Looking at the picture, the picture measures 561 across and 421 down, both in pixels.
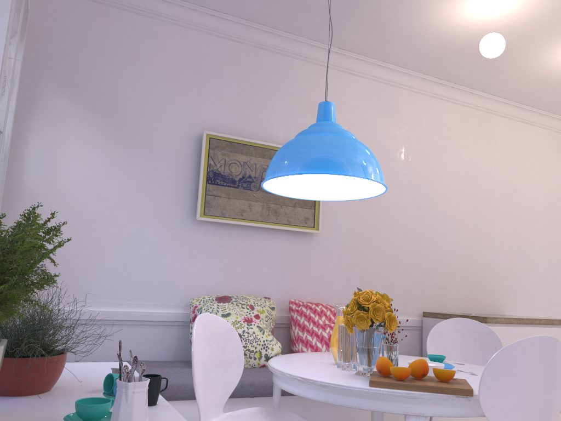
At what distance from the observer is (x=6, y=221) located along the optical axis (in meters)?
2.84

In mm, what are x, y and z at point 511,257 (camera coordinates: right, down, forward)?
(2220, 449, 4659)

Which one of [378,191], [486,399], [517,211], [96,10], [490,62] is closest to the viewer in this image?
[486,399]

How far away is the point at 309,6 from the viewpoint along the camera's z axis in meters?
3.41

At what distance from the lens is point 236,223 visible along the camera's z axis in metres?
3.40

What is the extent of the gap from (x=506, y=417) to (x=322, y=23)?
9.60 feet

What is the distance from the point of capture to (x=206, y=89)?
3.50 m

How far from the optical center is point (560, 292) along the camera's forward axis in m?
4.90

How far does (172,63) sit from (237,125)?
62cm

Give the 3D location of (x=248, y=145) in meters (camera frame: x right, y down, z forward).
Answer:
(-0.23, -0.47, 3.52)

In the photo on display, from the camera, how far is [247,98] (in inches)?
143

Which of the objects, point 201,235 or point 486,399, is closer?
point 486,399

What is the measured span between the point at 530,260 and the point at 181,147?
3560 millimetres

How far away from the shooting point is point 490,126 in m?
4.76

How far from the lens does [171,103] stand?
11.1ft

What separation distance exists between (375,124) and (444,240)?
1203 mm

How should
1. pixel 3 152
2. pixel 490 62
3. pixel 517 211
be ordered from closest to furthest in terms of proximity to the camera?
pixel 3 152 → pixel 490 62 → pixel 517 211

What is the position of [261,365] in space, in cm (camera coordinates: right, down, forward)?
(-12, 92, 289)

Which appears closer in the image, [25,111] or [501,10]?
[25,111]

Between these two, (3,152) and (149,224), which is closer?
(3,152)

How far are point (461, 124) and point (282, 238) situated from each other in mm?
2200

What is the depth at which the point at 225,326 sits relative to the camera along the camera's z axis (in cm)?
207

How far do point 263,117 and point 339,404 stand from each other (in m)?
2.41
